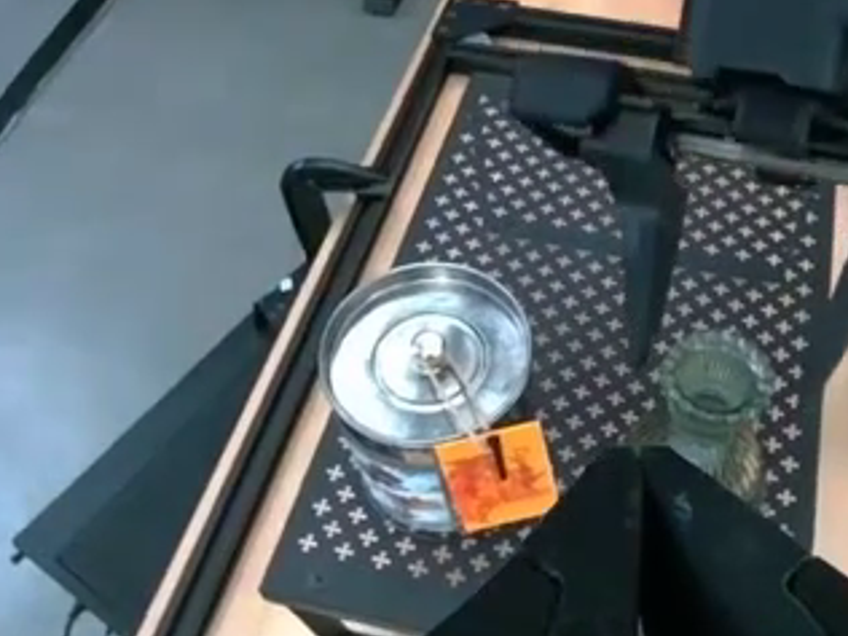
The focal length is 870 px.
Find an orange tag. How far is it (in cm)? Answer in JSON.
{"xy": [497, 468], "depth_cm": 29.6}
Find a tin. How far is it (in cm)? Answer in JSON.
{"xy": [425, 342], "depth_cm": 31.0}
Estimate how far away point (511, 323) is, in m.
0.316
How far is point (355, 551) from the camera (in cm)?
35.9
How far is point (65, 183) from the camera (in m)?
1.745
